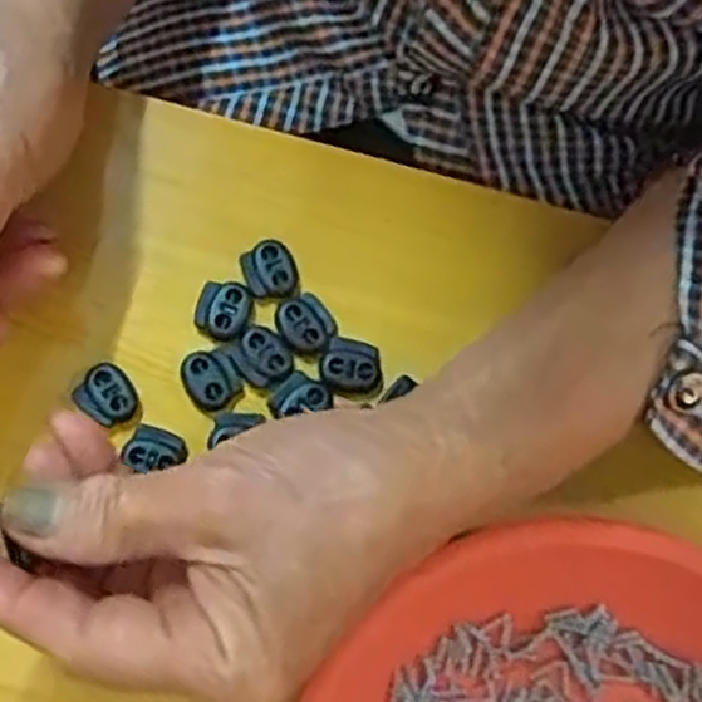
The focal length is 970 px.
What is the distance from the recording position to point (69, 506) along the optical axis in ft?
0.845

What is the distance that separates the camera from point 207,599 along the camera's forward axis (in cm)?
25.0

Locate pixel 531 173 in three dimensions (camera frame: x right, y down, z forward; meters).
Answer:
(0.071, -0.071, 0.398)

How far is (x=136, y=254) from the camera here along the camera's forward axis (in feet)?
1.142

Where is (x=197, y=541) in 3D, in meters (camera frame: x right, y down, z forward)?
(-0.040, 0.050, 0.253)

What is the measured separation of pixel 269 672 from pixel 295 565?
0.027 meters

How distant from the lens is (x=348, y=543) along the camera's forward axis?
25.1cm

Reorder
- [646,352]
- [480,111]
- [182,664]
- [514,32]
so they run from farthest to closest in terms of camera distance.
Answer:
[480,111] > [514,32] > [646,352] > [182,664]

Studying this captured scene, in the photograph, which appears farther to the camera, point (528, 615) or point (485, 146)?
point (485, 146)

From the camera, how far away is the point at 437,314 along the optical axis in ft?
1.182

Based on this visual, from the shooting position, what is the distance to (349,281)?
358 millimetres

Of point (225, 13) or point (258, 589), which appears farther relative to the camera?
point (225, 13)

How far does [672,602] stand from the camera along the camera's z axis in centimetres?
33.9

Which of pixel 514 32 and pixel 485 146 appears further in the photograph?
pixel 485 146

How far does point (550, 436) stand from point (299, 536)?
81 mm

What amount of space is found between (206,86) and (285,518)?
0.734 ft

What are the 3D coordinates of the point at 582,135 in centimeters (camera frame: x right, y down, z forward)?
(8.8, -8.4, 38.8)

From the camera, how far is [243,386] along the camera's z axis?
1.127 ft

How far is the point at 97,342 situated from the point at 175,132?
87 mm

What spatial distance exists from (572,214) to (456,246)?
0.048 metres

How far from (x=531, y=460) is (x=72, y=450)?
0.433ft

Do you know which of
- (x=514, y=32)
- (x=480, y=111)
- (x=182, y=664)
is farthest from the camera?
(x=480, y=111)

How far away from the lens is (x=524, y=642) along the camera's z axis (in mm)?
337
